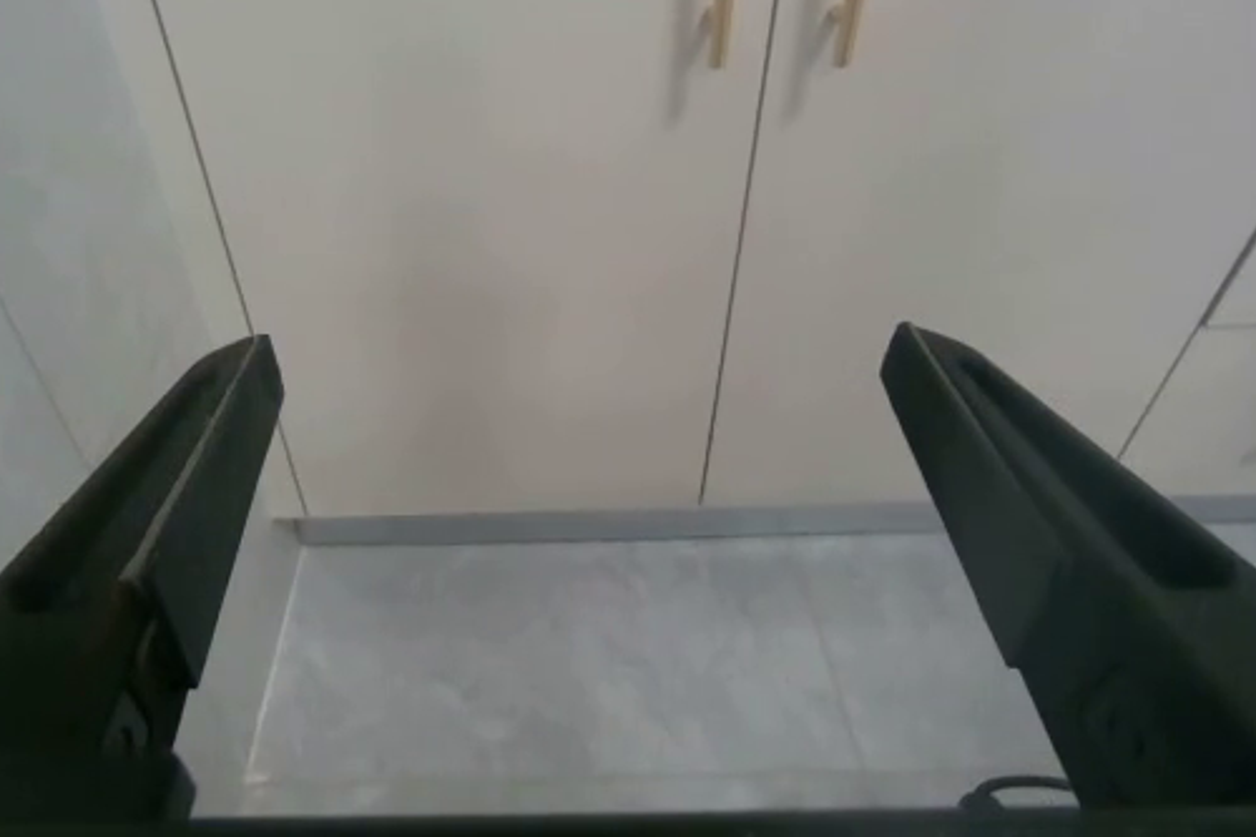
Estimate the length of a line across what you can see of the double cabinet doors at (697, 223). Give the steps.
Physical span ~ 84.1 cm
Edges: (224, 223), (1252, 223)
Apparent span = 1252 - 224 = 1028 px
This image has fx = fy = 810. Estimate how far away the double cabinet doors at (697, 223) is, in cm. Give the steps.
Distance from the camera = focal length * physical span / apparent span = 810 * 84.1 / 1028 = 66.3 cm
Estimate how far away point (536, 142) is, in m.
0.598
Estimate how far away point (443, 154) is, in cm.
60.1
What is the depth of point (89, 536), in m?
0.083
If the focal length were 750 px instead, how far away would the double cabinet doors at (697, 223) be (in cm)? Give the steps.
Distance from the camera = focal length * physical span / apparent span = 750 * 84.1 / 1028 = 61.4 cm
